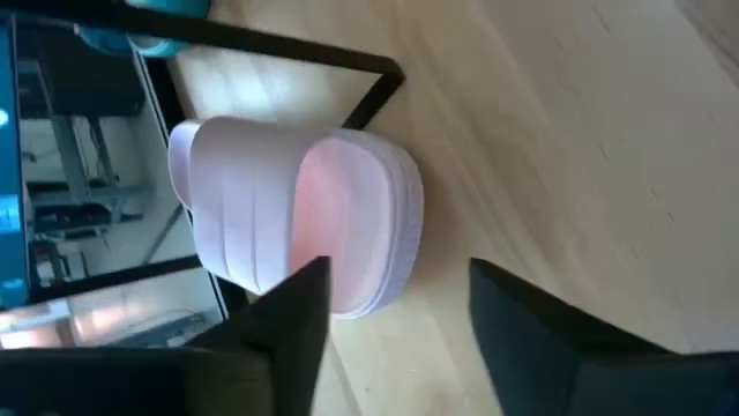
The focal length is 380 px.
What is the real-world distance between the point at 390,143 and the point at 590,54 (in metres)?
0.083

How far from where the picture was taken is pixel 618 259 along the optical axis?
0.406ft

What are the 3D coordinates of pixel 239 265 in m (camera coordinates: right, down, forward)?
(-0.073, 0.030, 0.206)

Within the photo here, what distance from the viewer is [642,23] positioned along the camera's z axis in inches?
4.31

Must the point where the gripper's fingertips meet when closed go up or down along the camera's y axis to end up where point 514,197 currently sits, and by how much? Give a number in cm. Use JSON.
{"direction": "up", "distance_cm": 2.5}

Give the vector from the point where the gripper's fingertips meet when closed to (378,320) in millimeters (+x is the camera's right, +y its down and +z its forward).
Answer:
(-7, 42, 100)

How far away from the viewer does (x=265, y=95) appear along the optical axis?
0.252 m

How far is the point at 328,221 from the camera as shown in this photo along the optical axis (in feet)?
0.570

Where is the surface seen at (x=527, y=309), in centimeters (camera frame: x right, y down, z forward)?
(3.1, 1.9, 7.4)

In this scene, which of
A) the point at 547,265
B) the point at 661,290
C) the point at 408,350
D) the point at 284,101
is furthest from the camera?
the point at 284,101

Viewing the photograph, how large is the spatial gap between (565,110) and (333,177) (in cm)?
9.5

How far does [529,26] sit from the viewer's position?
0.429 feet

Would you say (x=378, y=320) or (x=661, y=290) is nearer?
(x=661, y=290)

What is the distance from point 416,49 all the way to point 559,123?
0.232ft

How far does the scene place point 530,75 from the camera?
134 millimetres

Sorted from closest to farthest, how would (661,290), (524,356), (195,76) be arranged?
(524,356) → (661,290) → (195,76)

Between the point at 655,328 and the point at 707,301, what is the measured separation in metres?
0.017

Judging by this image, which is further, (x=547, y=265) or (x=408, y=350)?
(x=408, y=350)

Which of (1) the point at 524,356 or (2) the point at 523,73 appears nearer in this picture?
(1) the point at 524,356

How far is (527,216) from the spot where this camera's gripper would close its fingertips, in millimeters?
62

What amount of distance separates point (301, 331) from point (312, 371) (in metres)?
0.016

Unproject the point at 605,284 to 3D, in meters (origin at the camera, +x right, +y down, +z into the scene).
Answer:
(0.080, 0.025, 0.128)

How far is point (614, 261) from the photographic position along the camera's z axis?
0.408 feet

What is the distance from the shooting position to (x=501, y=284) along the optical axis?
0.086 m

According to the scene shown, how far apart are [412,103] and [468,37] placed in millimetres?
36

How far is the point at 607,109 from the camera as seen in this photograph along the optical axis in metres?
0.119

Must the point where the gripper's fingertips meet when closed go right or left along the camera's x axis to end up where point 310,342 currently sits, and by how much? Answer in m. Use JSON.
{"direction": "left", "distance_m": 0.023}
